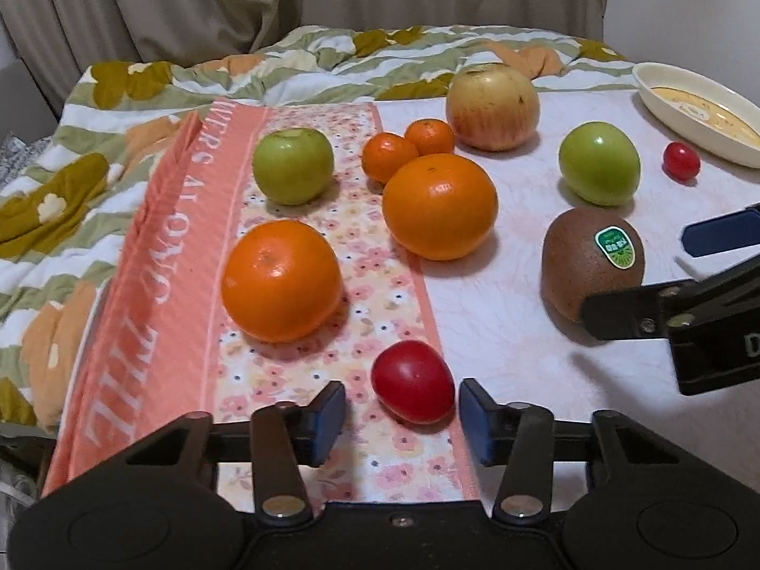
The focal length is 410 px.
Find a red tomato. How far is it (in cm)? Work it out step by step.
Location: (412, 381)
Opposite edges: (391, 346), (436, 421)
Apparent span = √((436 − 391)² + (421 − 346)²) = 87 px
True span ≈ 3.5 cm
Depth = focal length × true span / apparent span = 410 × 3.5 / 87 = 16.5 cm
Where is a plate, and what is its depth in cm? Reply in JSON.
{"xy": [698, 107], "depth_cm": 34.0}
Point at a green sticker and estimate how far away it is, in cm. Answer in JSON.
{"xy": [611, 240], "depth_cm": 16.3}
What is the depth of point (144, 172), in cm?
61.0
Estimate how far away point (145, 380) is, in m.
0.174
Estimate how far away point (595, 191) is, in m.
0.220
